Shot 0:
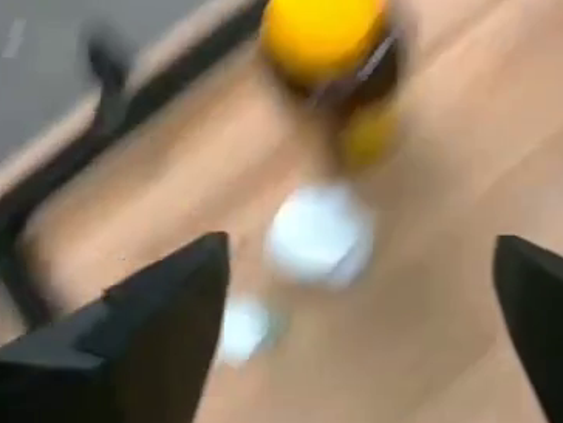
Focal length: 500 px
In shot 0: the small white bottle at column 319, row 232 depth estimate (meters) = 0.23
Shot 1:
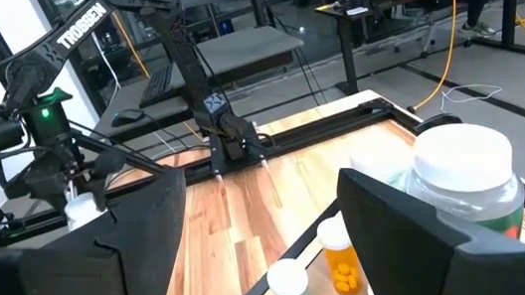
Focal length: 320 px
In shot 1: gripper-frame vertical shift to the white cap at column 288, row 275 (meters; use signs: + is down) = 0.12
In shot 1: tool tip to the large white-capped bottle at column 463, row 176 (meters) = 0.14
